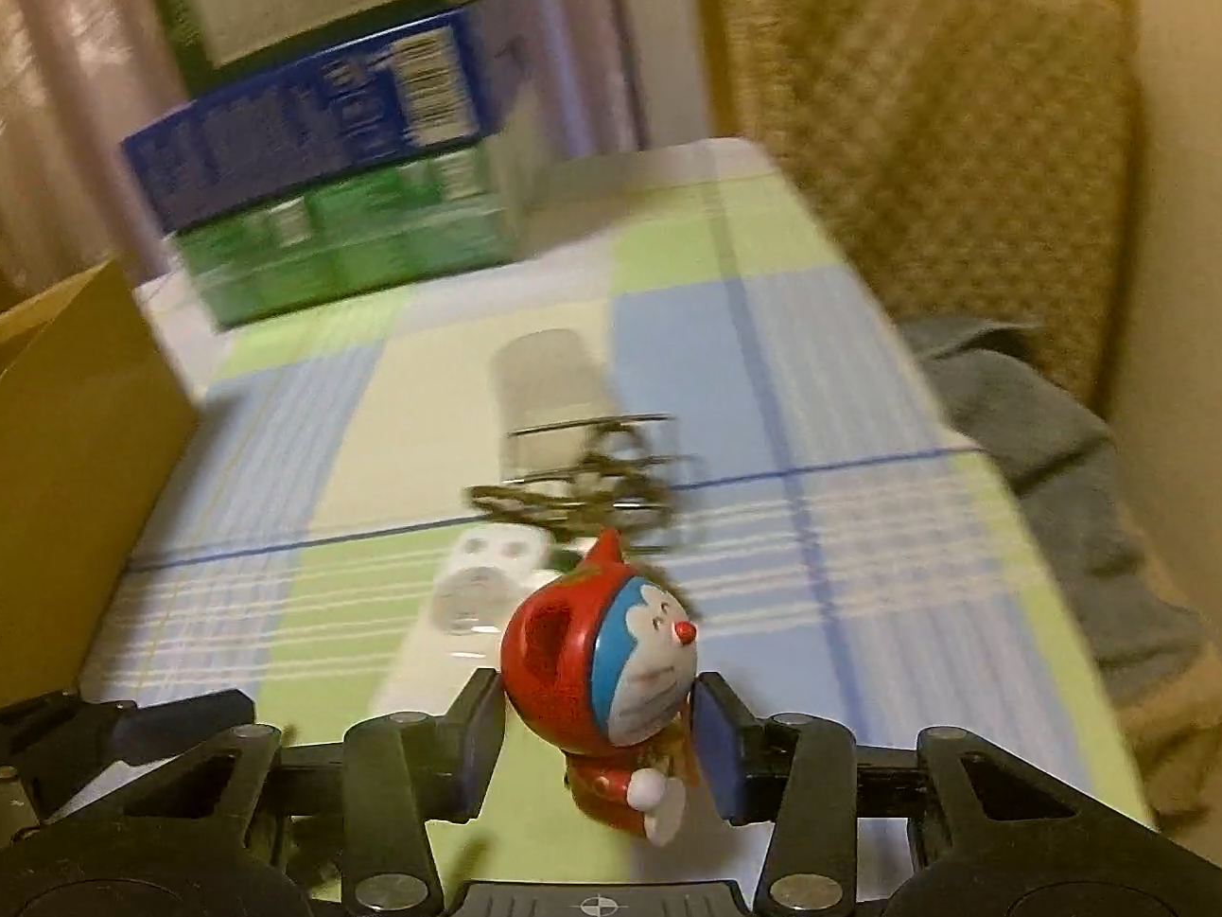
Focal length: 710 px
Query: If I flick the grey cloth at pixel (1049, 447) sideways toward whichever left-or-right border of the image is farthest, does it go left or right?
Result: left
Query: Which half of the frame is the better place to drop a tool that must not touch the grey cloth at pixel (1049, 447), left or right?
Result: left
